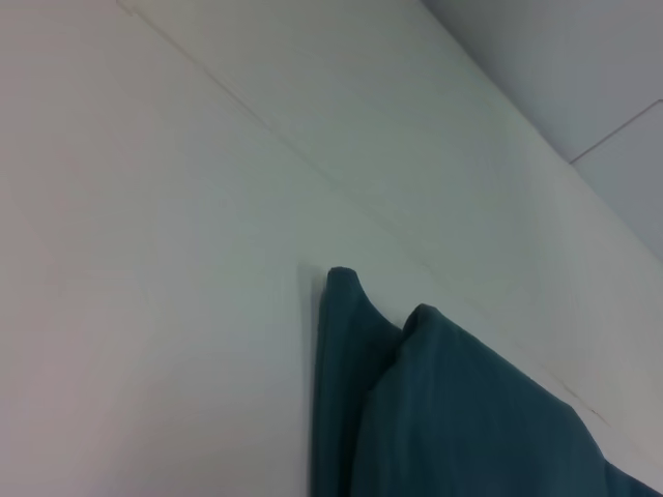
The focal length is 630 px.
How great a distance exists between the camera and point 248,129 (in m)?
0.31

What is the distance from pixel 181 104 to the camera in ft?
0.91

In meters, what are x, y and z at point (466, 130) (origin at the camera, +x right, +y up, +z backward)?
(0.140, 0.120, -0.623)

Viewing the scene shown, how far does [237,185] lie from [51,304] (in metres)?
0.12

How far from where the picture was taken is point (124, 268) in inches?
7.86

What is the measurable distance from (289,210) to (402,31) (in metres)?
0.44

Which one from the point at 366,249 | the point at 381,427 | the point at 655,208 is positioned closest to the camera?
the point at 381,427

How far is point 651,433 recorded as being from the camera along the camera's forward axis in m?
0.49

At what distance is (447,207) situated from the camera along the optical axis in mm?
453

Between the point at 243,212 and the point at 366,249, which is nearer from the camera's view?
the point at 243,212

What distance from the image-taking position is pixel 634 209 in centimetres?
99.7

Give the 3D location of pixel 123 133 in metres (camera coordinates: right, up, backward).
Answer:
(-0.075, 0.045, -0.237)

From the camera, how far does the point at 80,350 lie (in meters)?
0.17

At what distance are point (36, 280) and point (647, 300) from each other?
0.78 meters

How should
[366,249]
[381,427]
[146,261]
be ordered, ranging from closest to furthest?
[146,261]
[381,427]
[366,249]

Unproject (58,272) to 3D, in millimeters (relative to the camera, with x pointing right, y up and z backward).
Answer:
(-76, -6, -181)

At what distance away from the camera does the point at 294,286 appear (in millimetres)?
261

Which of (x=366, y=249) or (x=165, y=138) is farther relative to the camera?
(x=366, y=249)

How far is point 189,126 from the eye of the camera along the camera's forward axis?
0.27m

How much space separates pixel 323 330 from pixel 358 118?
21.4 centimetres

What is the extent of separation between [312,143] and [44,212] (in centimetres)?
18.6

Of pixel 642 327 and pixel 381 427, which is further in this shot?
pixel 642 327

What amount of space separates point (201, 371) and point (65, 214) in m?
0.06
